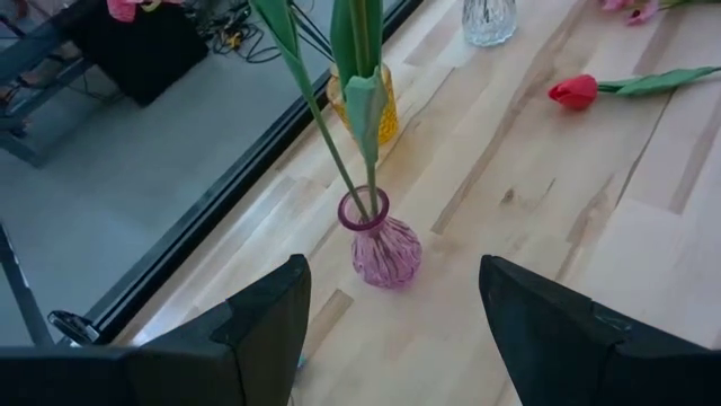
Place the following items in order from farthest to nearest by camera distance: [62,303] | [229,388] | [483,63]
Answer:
[62,303] → [483,63] → [229,388]

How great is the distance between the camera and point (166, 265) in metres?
0.416

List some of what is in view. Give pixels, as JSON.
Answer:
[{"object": "pink glass vase", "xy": [383, 241]}]

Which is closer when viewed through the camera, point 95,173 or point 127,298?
point 127,298

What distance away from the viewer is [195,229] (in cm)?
42.9

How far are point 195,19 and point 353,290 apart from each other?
3021 millimetres

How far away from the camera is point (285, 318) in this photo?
81 mm

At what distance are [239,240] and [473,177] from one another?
0.879 ft

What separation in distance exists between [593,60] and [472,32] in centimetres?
14.7

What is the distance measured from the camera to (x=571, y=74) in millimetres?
410

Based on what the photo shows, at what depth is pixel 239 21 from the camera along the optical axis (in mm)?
2602

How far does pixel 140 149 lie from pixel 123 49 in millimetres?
597

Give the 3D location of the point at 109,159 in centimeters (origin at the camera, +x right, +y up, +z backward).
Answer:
(-151.2, 27.8, -215.3)

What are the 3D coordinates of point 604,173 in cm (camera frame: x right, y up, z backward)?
(22.4, 3.1, -33.6)

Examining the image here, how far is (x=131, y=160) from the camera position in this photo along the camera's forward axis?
82.08 inches

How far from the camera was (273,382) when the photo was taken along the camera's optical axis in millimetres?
75

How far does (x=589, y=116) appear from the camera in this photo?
373 mm

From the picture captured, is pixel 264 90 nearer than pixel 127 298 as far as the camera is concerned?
No
